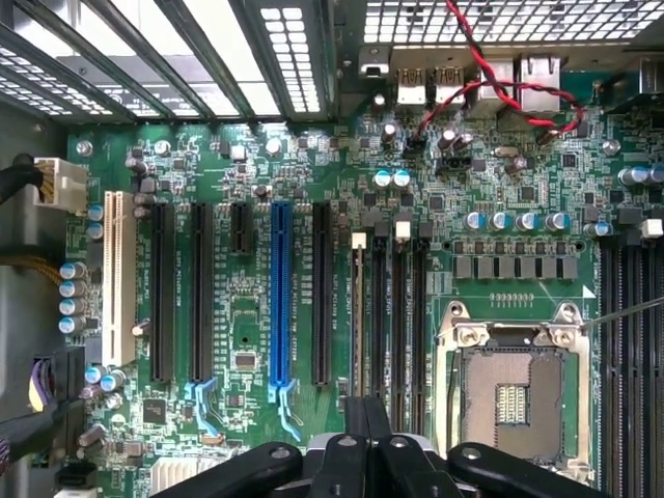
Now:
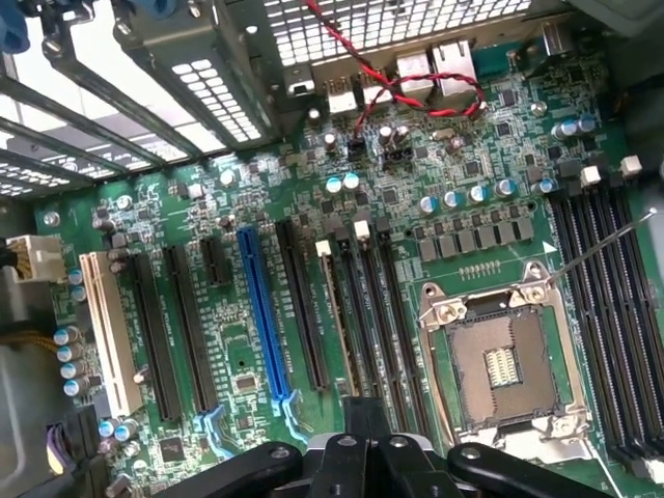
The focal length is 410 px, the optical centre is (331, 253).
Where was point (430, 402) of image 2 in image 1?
[429, 423]
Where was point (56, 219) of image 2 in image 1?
[89, 149]
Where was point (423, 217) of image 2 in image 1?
[466, 232]
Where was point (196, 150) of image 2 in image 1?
[249, 111]
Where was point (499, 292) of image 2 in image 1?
[526, 326]
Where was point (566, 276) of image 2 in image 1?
[599, 327]
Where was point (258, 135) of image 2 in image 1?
[317, 109]
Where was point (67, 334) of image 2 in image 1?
[75, 269]
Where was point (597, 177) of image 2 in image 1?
[659, 232]
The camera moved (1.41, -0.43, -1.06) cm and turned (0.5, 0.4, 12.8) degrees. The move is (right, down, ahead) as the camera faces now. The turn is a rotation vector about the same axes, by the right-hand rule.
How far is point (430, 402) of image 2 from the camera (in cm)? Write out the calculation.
Same point in image 1: (429, 423)
Lens distortion: small
With the camera's turn undone = (429, 423) rotated by (-0.5, -0.4, -12.8) degrees = (462, 401)
Parallax in x = 462 - 430 = 32 px
Pixels from centre = 462 - 331 = 131 px
Depth = (focal length * move right - pixels from centre * move ahead) / parallax = (410 * 1.41 - 131 * (-1.06)) / 32 = (578.1 - (-138.86)) / 32 = 716.96 / 32 = 22.4 cm
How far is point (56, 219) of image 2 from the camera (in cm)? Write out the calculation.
Same point in image 1: (89, 149)
Lens distortion: small
With the camera's turn undone = (89, 149) rotated by (-0.5, -0.4, -12.8) degrees = (69, 209)
Parallax in x = 69 - 56 = 13 px
Pixels from centre = 69 - 331 = -262 px
Depth = (focal length * move right - pixels from centre * move ahead) / parallax = (410 * 1.41 - (-262) * (-1.06)) / 13 = (578.1 - 277.72) / 13 = 300.38 / 13 = 23.1 cm
